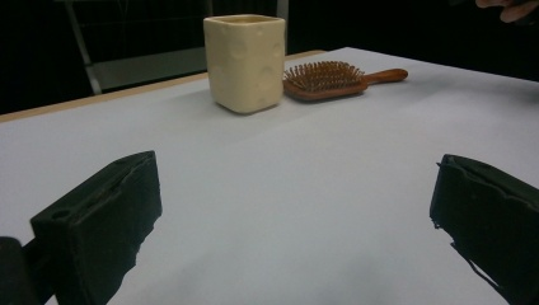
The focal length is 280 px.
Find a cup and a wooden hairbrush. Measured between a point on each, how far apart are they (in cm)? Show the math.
Cup: pixel (244, 37), depth ≈ 30.6 cm
Wooden hairbrush: pixel (322, 79), depth ≈ 40.9 cm
Offset across the image ≈ 10.8 cm
Depth offset = 40.9 - 30.6 = 10.3 cm
Distance = sqrt(offset across the image^2 + depth offset^2) = sqrt(10.8^2 + 10.3^2) = 14.9 cm
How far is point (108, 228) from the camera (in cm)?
6.3
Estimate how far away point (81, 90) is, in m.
1.50
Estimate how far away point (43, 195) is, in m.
0.22
